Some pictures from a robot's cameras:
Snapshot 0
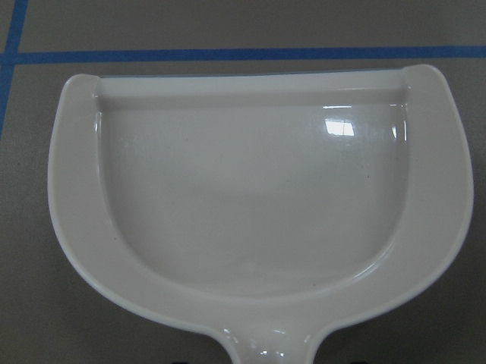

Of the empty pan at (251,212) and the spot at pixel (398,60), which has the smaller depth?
The empty pan at (251,212).
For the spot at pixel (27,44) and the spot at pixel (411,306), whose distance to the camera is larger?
The spot at pixel (27,44).
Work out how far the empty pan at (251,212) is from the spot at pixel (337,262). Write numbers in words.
Six centimetres.
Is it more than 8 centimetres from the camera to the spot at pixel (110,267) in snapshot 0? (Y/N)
Y.
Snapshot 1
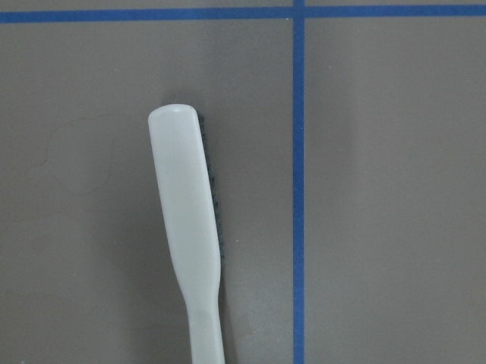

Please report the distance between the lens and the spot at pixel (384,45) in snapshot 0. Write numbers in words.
Twenty-six centimetres.
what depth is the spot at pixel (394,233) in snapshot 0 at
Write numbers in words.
Twenty-two centimetres.
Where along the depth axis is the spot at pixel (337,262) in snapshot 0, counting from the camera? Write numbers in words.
Twenty-one centimetres.
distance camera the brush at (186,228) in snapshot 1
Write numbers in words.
Twenty-nine centimetres.
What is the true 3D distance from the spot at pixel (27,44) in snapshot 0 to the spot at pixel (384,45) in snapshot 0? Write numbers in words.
Twenty-six centimetres.
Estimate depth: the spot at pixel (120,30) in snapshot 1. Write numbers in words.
Thirty-two centimetres.
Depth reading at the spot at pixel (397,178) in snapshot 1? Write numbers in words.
Thirty-two centimetres.
